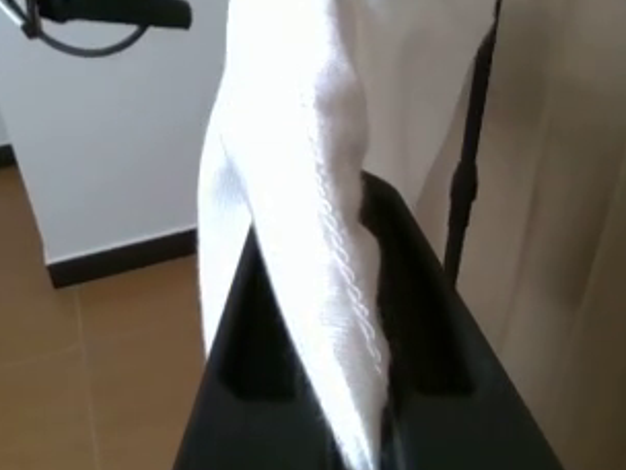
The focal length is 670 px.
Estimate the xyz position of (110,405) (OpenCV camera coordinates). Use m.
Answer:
(-0.497, 0.416, 1.602)

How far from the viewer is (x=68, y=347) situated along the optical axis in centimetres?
175.6

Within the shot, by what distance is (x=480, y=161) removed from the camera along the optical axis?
117.8 cm

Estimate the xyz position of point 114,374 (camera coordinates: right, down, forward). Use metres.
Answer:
(-0.511, 0.358, 1.682)

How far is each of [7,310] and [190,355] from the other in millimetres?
589

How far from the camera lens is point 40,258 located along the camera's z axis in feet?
6.804

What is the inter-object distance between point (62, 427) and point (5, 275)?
674 millimetres

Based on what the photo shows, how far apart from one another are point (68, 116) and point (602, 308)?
1.365 m

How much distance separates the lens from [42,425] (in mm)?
1549

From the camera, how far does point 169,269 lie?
2030mm

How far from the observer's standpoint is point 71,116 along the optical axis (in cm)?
171.5

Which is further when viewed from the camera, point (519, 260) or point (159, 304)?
point (159, 304)

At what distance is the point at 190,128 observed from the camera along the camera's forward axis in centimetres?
184.3

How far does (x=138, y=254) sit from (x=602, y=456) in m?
1.391

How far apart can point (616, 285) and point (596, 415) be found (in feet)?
0.815

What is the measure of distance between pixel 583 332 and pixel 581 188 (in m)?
0.223

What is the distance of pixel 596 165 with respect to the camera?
35.21 inches

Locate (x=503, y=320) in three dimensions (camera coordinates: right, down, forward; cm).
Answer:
(35.0, 15.8, 124.4)

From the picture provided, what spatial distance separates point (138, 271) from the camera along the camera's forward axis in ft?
6.628
